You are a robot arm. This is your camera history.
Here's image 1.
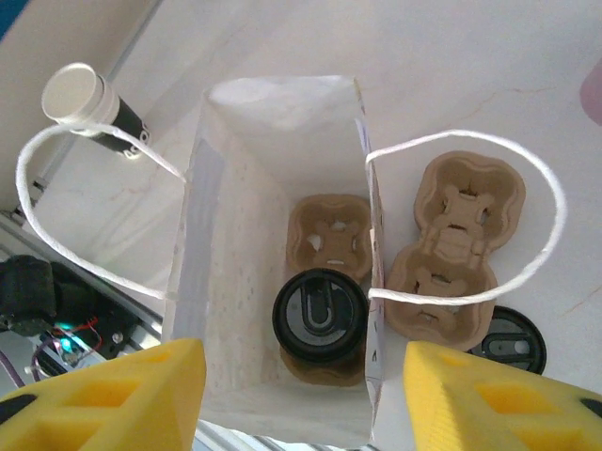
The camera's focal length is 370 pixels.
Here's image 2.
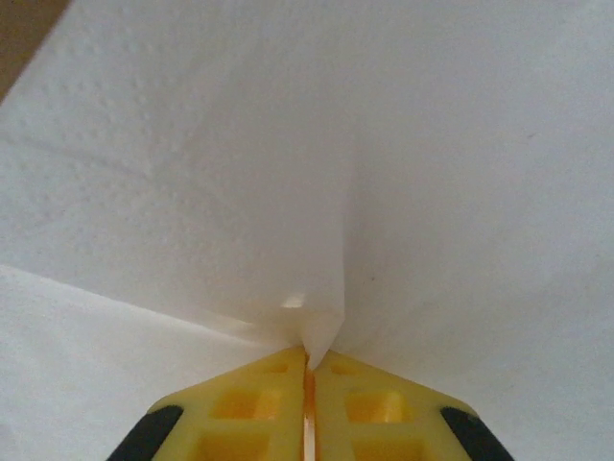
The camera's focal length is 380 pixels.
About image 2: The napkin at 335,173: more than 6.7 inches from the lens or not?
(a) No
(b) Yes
a
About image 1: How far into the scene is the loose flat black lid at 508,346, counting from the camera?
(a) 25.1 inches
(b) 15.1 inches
b
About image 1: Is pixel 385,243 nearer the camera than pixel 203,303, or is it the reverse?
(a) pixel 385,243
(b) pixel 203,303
b
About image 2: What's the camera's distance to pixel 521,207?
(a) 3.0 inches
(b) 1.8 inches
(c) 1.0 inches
a
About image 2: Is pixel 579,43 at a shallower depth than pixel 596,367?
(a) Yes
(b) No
a
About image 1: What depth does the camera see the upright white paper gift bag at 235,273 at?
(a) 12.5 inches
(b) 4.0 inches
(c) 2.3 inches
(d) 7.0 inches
a
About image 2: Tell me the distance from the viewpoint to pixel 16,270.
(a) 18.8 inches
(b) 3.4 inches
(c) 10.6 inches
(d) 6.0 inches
b
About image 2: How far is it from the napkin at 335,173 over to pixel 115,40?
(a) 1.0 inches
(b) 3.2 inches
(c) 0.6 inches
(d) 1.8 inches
d
